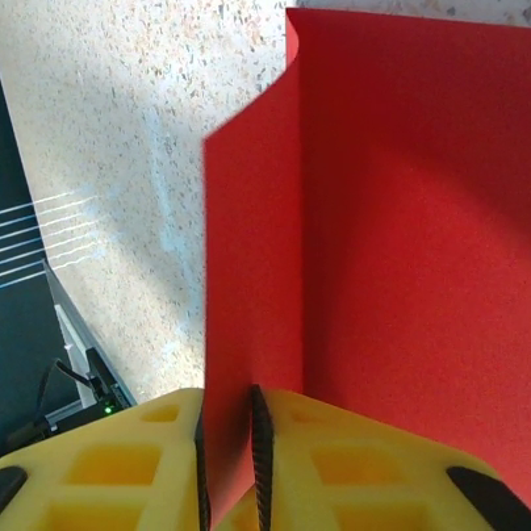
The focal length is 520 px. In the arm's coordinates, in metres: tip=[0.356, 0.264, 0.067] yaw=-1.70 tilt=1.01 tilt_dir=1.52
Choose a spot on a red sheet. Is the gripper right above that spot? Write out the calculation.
Red sheet: pixel (426, 199)
Where the gripper would land: (241, 407)
Offset right in the image ≈ -0.008 m (measured in the arm's xy plane; from this camera angle, the point appears right of the landing spot)
Offset up in the image ≈ 0.023 m
Image right, in the arm's axes = (cos(yaw), sin(yaw)) = (cos(-1.70), sin(-1.70)) = (-0.129, -0.992)
Image up, in the arm's axes = (-sin(yaw), cos(yaw)) = (0.992, -0.129)
Move = offset right × image right + offset up × image up = -0.008 × (-0.129, -0.992) + 0.023 × (0.992, -0.129) = (0.024, 0.005) m
Goal = tip + move = (0.356, 0.264) + (0.024, 0.005) = (0.380, 0.269) m
Length of the move = √(0.024² + 0.005²) = 0.025 m
Lined up (within 0.02 m)? 0.025 ≥ 0.02, so no
